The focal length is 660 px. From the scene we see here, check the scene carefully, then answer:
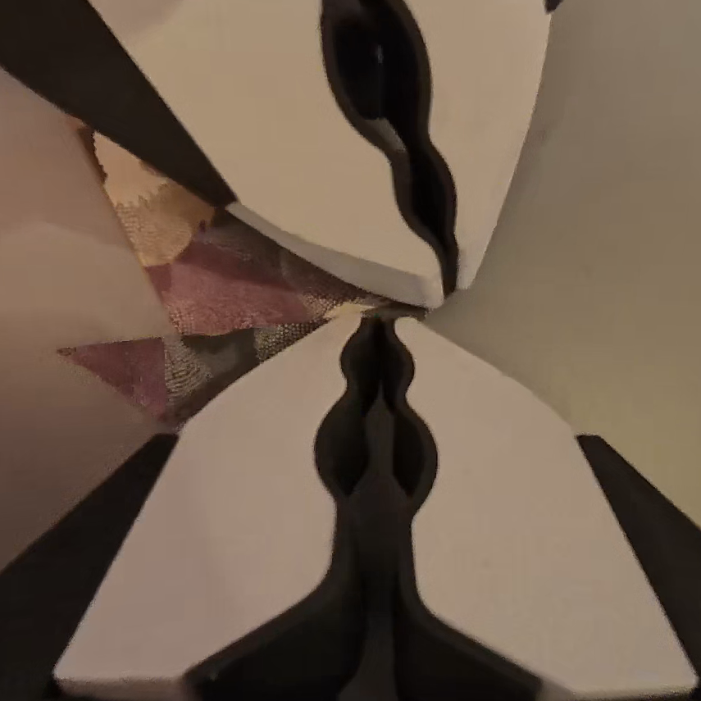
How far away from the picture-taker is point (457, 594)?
0.070 meters

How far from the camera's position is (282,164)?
10.3 cm

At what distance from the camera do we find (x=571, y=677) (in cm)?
6.1

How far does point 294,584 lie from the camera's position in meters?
0.072

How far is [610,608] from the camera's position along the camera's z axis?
0.068 meters

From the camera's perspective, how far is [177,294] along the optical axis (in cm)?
14.7
